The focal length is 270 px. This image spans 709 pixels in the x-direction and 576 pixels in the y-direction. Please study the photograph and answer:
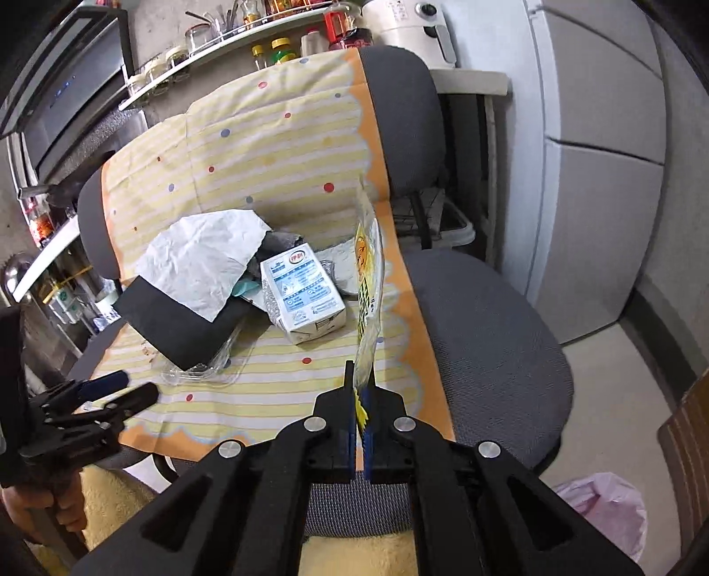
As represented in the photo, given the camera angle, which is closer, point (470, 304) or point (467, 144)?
point (470, 304)

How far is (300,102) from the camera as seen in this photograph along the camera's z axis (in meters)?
0.322

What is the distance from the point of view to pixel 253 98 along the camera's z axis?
1.031ft

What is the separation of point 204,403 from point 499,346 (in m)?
0.302

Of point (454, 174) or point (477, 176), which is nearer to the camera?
point (477, 176)

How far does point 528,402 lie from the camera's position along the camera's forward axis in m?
0.184

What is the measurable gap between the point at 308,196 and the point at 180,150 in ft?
0.813

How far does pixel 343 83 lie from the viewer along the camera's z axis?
312mm

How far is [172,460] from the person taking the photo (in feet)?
0.628

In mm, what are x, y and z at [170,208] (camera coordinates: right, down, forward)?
(-329, -164, 377)

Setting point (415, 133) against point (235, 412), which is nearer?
point (235, 412)

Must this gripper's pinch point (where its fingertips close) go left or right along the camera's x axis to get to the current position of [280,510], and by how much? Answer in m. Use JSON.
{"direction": "left", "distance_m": 0.018}

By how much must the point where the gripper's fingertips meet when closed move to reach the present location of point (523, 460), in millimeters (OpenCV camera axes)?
(125, 84, 24)

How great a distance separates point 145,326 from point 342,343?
0.233m

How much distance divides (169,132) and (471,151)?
0.689 metres

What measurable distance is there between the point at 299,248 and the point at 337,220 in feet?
0.401

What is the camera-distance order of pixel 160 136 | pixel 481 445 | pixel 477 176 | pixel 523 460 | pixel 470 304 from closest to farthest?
pixel 481 445 → pixel 523 460 → pixel 470 304 → pixel 160 136 → pixel 477 176

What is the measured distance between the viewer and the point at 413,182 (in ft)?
1.247

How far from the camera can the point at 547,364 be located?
20.2 centimetres

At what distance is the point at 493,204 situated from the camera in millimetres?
556

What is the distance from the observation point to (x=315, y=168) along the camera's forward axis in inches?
14.32

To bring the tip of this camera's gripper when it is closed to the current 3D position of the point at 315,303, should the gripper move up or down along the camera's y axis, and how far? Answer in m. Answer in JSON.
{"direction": "up", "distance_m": 0.035}

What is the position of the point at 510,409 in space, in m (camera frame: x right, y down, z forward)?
(0.124, 0.087, 0.185)

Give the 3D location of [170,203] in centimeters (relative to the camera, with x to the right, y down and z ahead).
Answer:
(-32.6, -17.3, 37.3)

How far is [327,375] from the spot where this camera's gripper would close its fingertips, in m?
0.138

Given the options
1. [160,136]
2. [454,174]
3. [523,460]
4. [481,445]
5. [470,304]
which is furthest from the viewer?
[454,174]

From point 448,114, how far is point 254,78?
0.634 metres
